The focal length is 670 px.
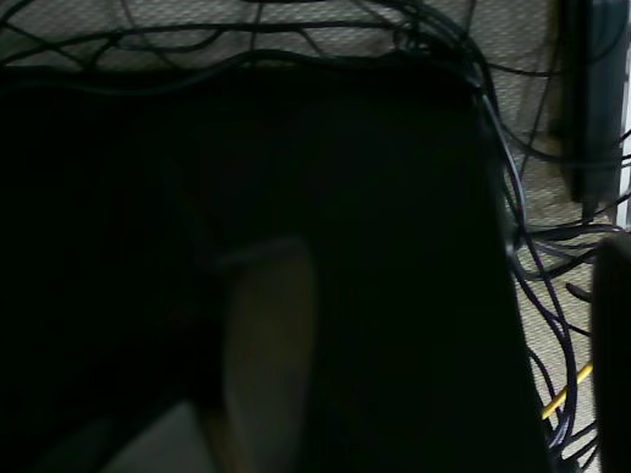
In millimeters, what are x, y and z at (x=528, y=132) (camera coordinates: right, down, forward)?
(198, -98, 608)

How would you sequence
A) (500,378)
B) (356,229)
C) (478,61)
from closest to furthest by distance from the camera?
(500,378) → (356,229) → (478,61)

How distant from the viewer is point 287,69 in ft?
2.018

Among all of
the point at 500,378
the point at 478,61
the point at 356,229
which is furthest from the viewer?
the point at 478,61

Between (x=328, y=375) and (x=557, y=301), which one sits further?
(x=557, y=301)

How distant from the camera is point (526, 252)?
660 mm

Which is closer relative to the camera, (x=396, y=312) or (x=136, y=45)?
(x=396, y=312)

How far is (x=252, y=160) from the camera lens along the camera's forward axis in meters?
0.468

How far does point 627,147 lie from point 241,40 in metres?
0.353

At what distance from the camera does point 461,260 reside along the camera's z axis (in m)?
0.340

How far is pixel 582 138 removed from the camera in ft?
1.875

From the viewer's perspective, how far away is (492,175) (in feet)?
1.360

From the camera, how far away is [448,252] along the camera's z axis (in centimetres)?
34.8

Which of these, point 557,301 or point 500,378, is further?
point 557,301

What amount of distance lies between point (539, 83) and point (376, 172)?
0.241 m

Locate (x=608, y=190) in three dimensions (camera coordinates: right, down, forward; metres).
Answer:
(0.275, -0.047, 0.596)

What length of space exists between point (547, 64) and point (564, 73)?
0.059ft

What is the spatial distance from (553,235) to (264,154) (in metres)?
0.321

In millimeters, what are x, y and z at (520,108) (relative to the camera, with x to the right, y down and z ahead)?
(187, -118, 600)

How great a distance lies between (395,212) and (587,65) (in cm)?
26.0

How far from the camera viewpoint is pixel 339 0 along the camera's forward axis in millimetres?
585

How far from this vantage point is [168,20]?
2.029ft

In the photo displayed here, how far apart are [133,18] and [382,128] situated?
25.3 centimetres
